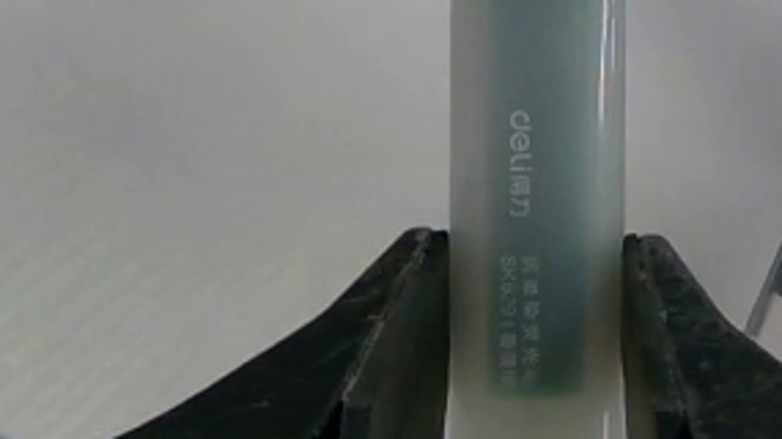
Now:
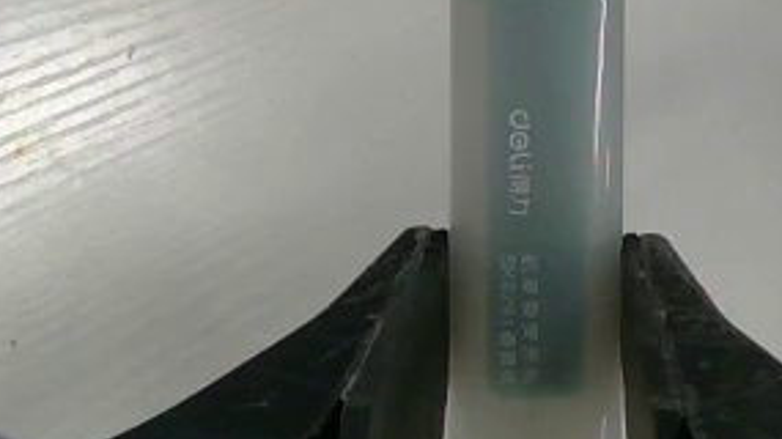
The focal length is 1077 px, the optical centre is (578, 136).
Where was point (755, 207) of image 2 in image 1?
hidden
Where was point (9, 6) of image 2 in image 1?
out of view
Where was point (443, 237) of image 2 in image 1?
on the gripper
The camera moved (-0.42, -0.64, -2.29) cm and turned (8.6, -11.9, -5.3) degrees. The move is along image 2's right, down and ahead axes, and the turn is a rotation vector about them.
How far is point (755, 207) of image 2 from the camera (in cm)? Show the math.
Match in image 1: hidden, so can't triangulate
Depth ~ 38.4 cm
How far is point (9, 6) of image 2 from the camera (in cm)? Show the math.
Match in image 1: out of view, so can't triangulate
Depth ~ 24.0 cm
